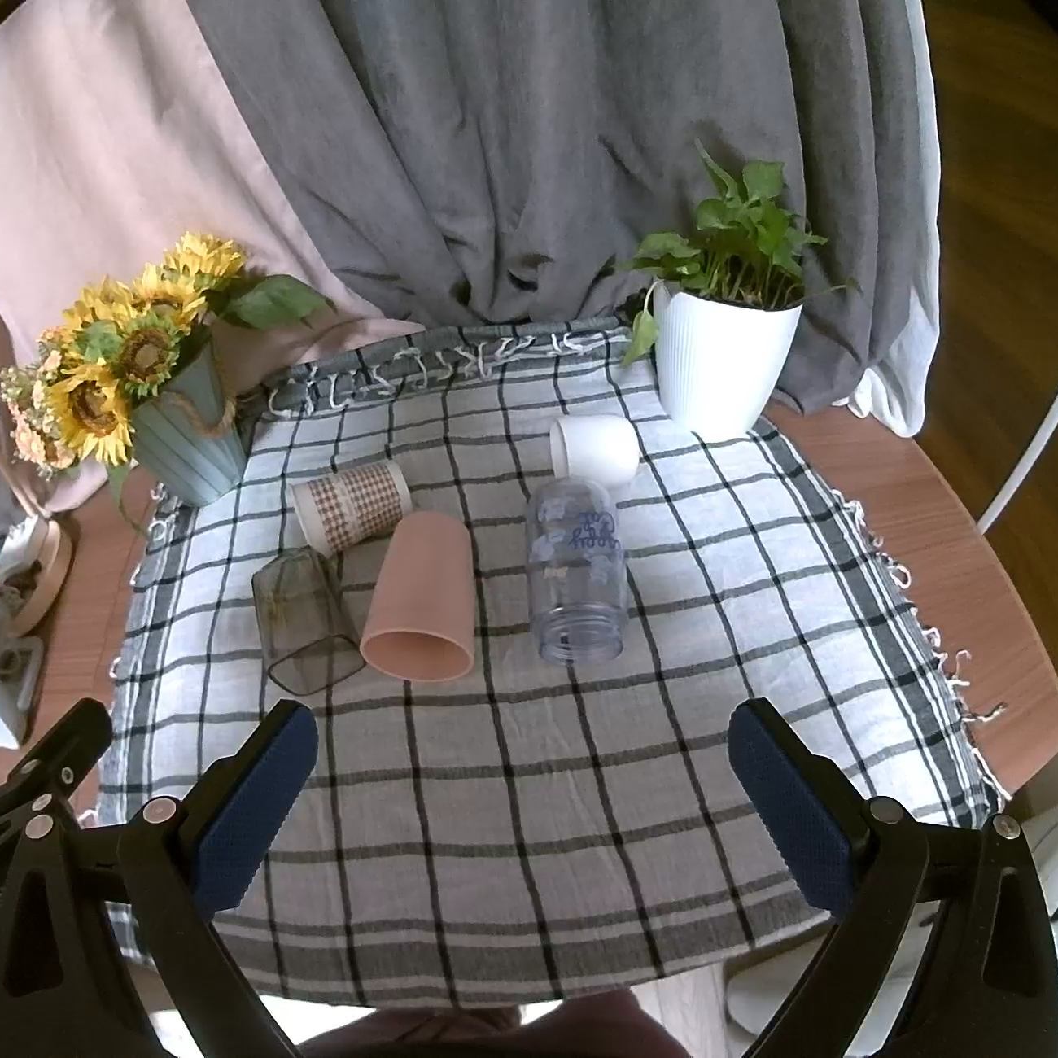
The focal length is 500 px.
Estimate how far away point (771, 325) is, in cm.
34.6
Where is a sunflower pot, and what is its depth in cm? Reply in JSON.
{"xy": [187, 448], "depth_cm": 41.1}
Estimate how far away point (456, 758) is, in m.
0.308
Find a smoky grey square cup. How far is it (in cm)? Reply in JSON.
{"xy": [303, 620], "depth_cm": 31.8}
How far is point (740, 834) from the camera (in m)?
0.258
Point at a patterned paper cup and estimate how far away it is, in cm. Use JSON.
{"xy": [350, 506], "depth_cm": 38.1}
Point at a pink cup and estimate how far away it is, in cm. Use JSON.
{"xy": [421, 598], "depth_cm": 31.0}
